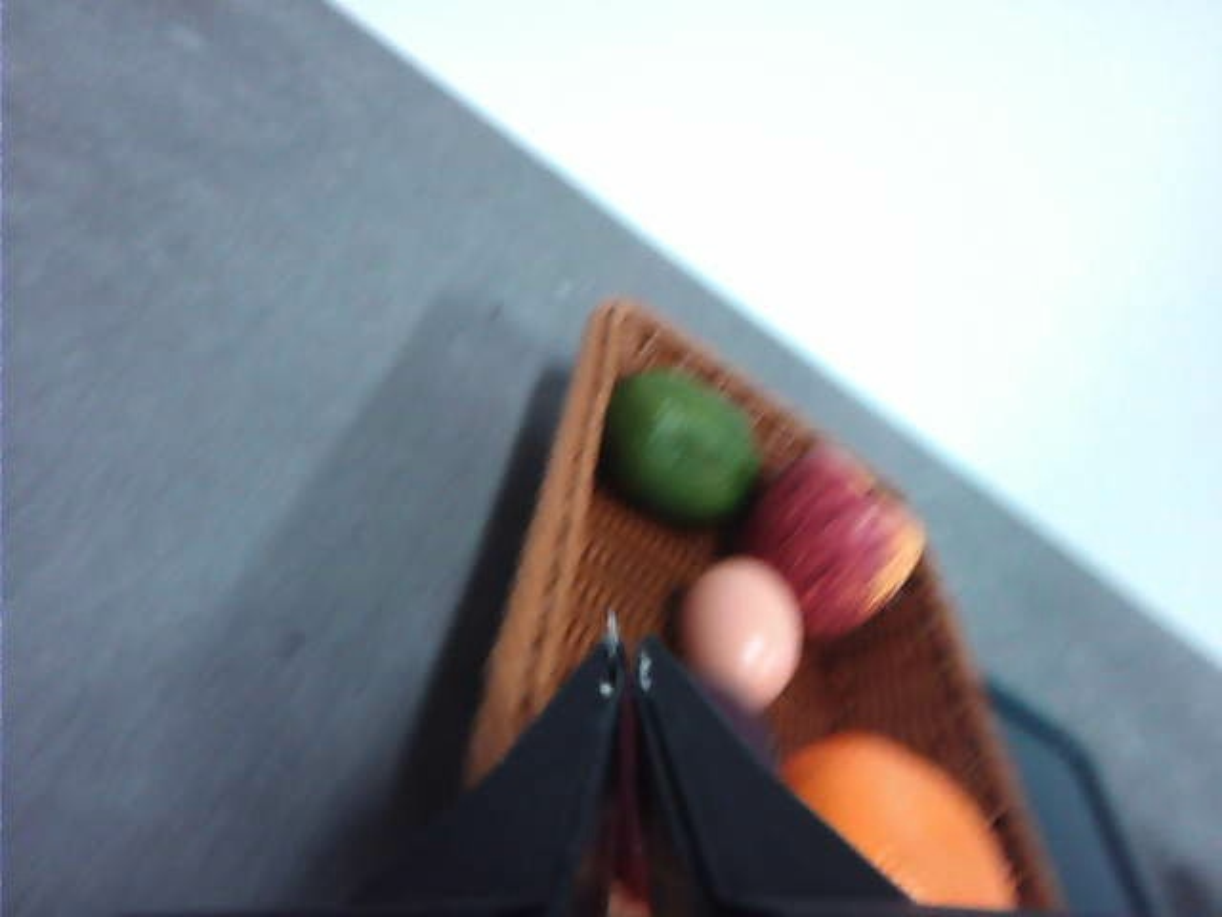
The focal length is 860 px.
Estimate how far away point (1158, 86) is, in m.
0.640
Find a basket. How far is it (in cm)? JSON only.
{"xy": [556, 575], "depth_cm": 22.0}
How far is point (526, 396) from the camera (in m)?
0.382
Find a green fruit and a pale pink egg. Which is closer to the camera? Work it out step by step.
Green fruit: at (682, 446), depth ~ 35.1 cm
Pale pink egg: at (743, 633), depth ~ 29.7 cm
Comparison: 29.7 < 35.1
Closer: pale pink egg
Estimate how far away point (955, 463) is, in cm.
74.1
